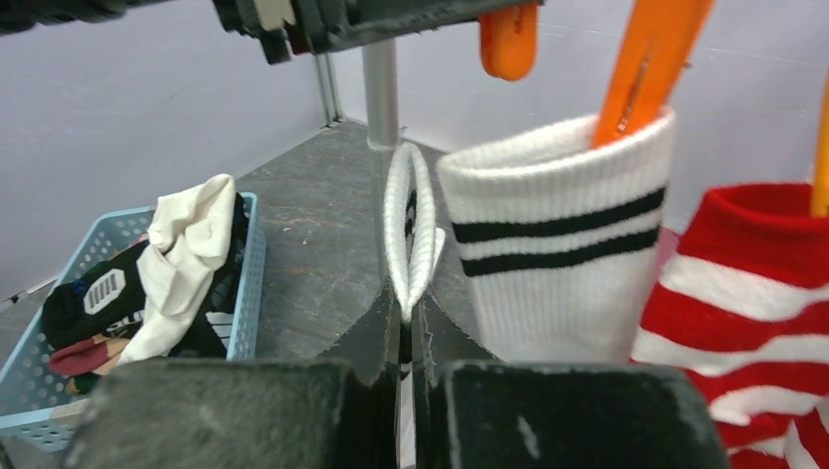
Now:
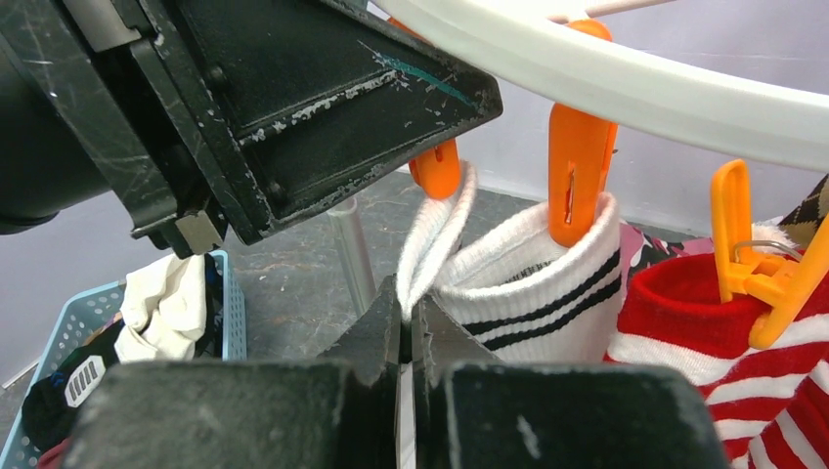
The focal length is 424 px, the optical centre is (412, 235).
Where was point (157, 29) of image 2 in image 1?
out of view
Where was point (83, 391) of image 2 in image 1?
[101, 300]
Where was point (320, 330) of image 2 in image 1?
[336, 286]
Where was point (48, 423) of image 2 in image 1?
[65, 325]
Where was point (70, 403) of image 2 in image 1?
[88, 310]
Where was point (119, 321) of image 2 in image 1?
[145, 241]
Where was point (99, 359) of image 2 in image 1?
[120, 272]
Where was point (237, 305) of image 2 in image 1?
[258, 248]
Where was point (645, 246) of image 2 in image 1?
hidden
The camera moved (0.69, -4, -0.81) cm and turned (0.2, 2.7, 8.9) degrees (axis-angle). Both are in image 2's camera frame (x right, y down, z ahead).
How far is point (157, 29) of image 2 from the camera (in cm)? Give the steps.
Same point in image 1: out of view, so can't triangulate
Depth ≈ 8.5 cm
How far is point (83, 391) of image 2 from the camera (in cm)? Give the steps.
Same point in image 1: (101, 300)
Lens distortion: small
Without the rotation = (101, 300) rotated by (-0.2, -2.7, -8.9) degrees = (84, 355)
Parallax in y = 355 - 391 = -36 px
Pixels from centre = 355 - 235 = 120 px
Depth = (focal length · move down - pixels from centre · move ahead) / parallax = (424 · (-4) - 120 · (-0.81)) / (-36) = (-1696 - (-97.2)) / (-36) = -1598.8 / (-36) = 44.4 cm
